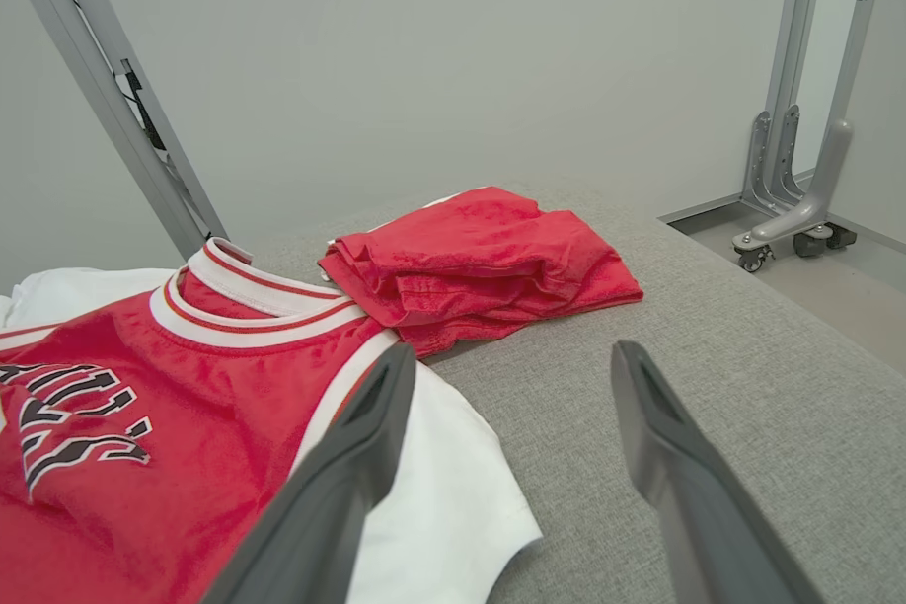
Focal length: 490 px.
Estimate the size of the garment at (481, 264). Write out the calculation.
Physical span ≈ 14.8 cm
Endpoints: (353, 298), (597, 234)
Span in pixels = sqrt((597 - 353)^2 + (298 - 234)^2) = 252 px
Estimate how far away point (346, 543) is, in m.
0.068
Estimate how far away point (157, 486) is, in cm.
20.1
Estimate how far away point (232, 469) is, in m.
0.215
